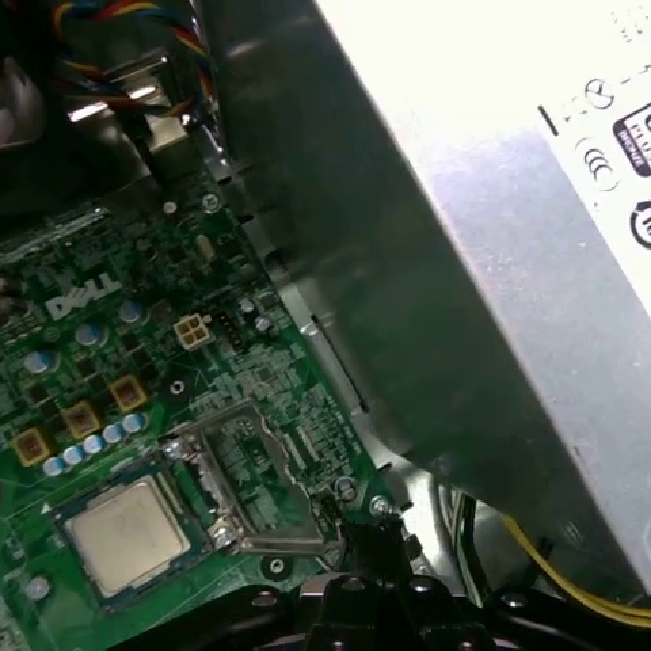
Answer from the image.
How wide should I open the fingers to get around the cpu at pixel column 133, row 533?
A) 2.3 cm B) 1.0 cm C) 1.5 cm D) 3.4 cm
D) 3.4 cm

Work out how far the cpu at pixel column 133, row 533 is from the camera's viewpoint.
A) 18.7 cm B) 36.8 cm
A) 18.7 cm

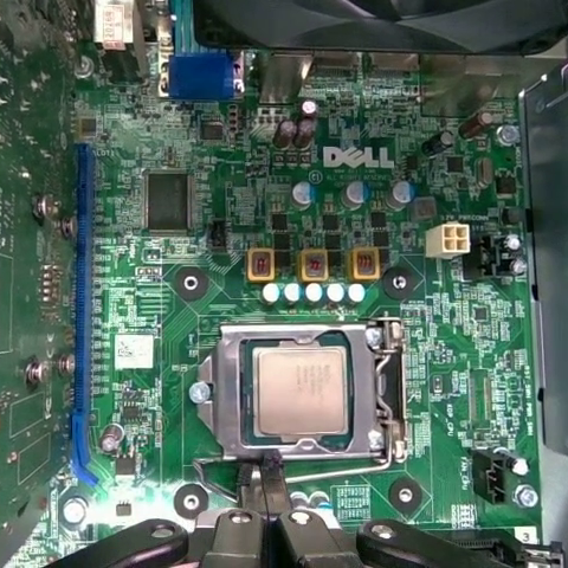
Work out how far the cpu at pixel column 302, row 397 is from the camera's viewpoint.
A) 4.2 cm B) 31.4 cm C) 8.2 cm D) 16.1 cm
D) 16.1 cm

